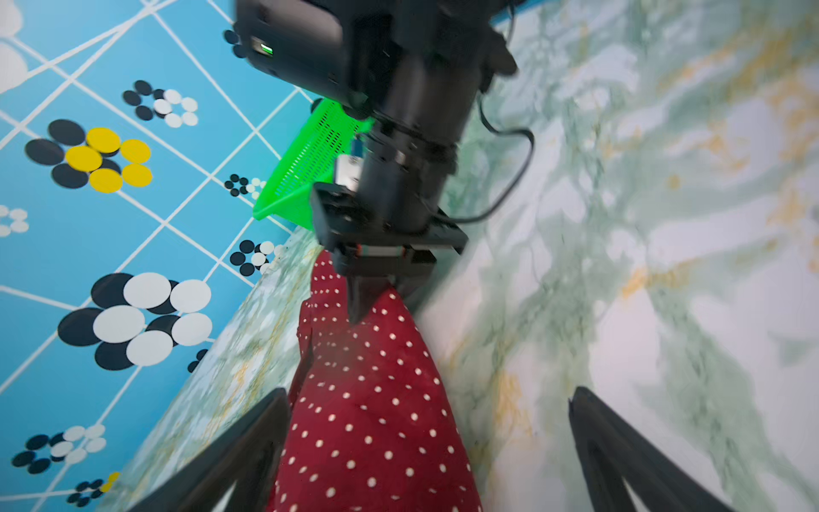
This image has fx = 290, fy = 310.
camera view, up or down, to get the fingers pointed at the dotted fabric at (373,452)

down

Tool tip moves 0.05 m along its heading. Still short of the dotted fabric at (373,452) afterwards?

no

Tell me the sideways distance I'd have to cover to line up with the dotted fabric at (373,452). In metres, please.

left: 0.024 m

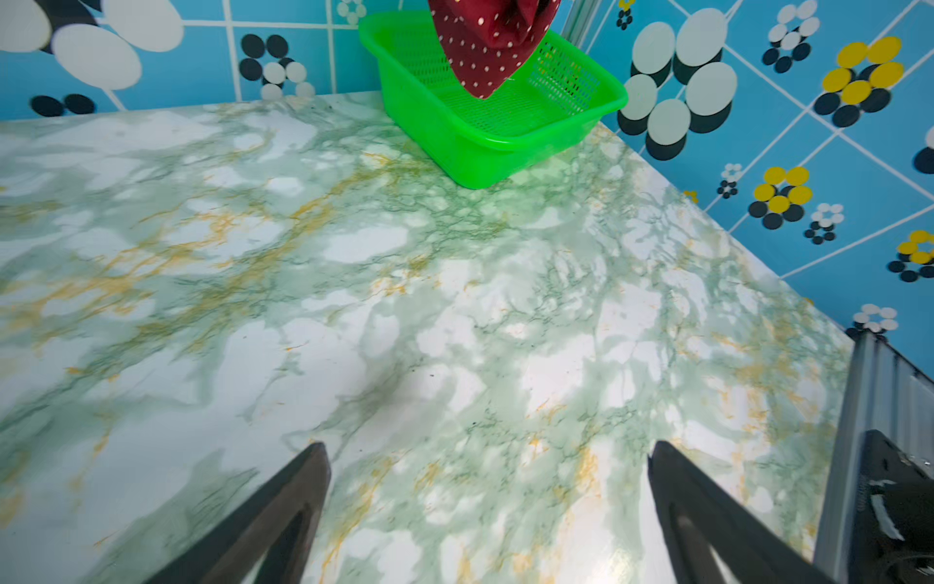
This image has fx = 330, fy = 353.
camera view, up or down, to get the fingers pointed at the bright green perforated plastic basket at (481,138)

up

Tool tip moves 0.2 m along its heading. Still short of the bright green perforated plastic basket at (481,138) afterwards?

yes

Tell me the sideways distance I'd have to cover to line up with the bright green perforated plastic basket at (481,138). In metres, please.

right: 0.001 m

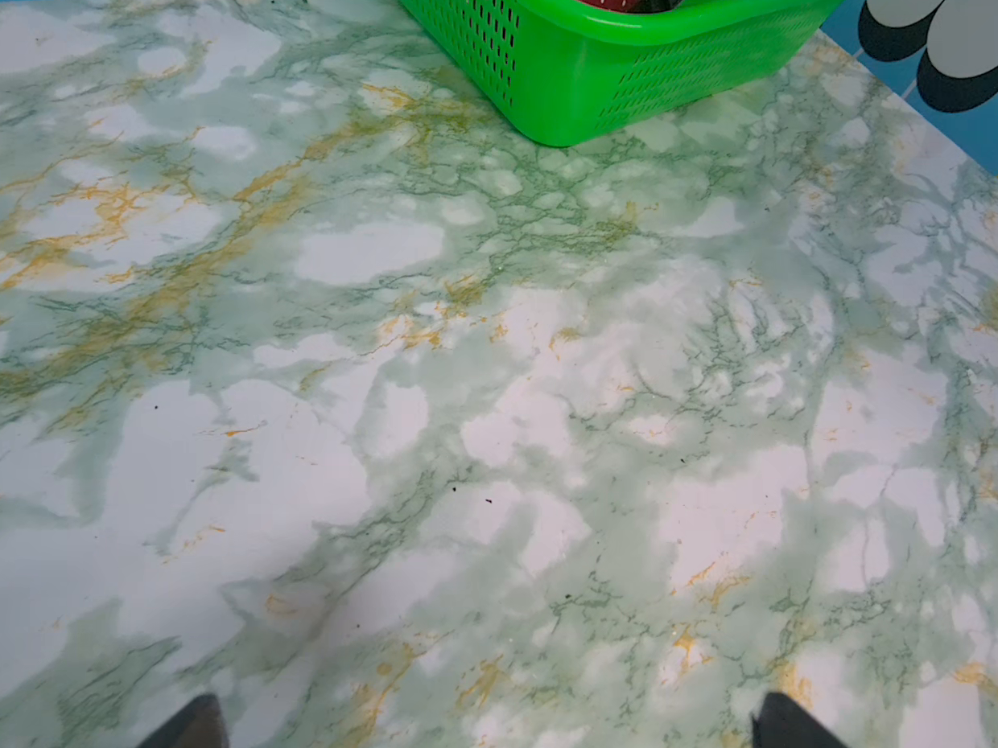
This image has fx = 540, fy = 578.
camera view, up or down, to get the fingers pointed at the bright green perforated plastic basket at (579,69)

up

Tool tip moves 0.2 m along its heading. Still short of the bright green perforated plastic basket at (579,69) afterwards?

yes

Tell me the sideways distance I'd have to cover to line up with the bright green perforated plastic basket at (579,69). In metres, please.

right: 0.058 m

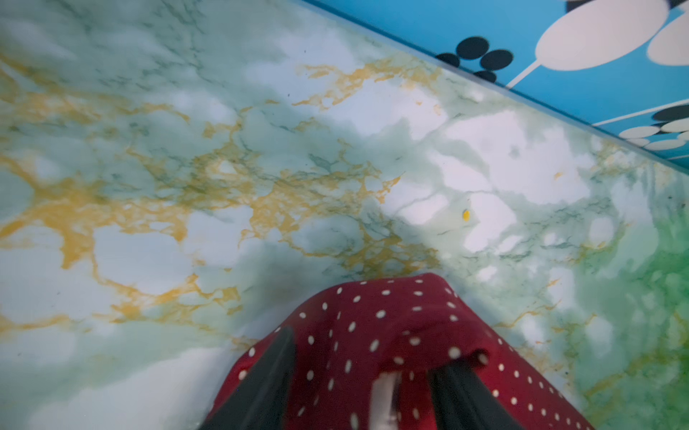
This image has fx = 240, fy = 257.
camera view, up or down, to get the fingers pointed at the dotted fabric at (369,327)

up

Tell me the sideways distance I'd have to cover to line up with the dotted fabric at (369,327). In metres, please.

right: 0.005 m

